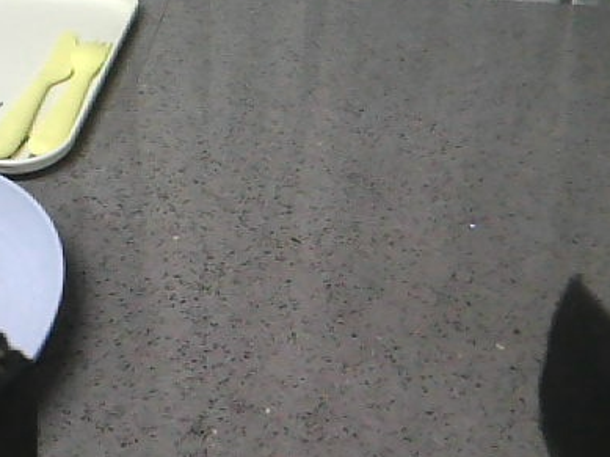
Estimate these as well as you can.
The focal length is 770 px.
1. If you had to point to where the pale yellow utensil at [0, 143] isn't, would you point left or right of centre?
a) right
b) left
a
2. Should someone behind the camera, looking the same way, grab the pale yellow utensil at [0, 143] with their left or right hand to avoid reaching across their body?
a) left
b) right
a
